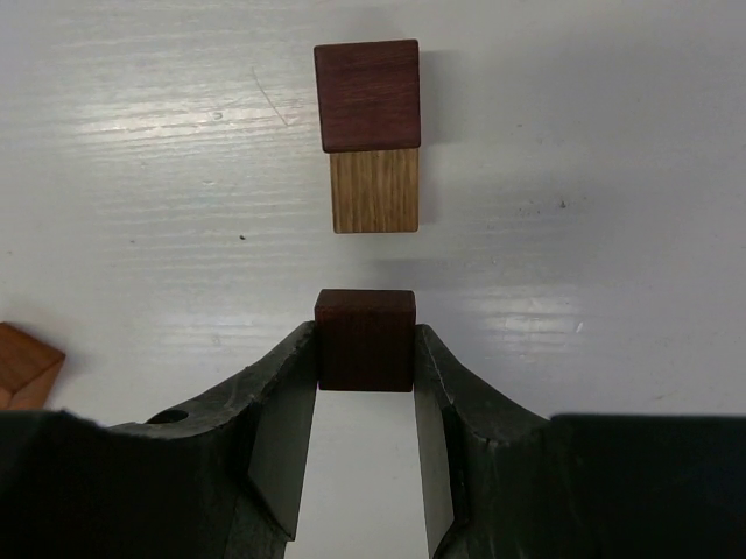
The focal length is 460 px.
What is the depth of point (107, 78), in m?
0.16
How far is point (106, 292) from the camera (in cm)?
18.6
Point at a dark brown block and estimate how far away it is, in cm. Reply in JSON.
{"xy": [364, 326], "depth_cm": 14.0}
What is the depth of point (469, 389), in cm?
9.1
